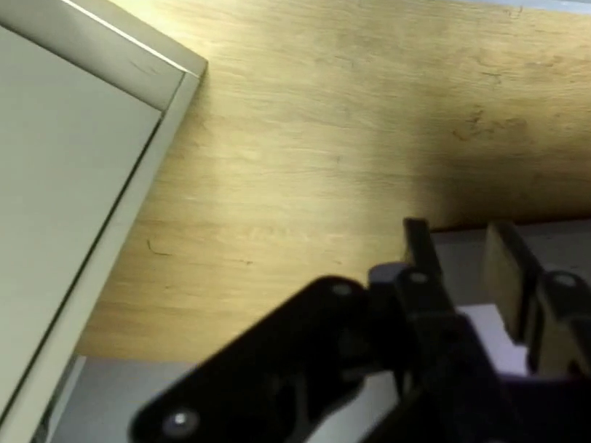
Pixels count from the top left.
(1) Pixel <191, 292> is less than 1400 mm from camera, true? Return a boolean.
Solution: true
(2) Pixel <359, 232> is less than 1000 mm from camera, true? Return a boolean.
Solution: true
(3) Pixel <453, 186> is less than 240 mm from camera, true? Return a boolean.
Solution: false
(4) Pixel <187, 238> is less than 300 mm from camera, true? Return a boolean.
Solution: false
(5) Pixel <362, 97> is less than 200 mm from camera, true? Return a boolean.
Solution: false
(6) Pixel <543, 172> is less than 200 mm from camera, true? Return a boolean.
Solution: false
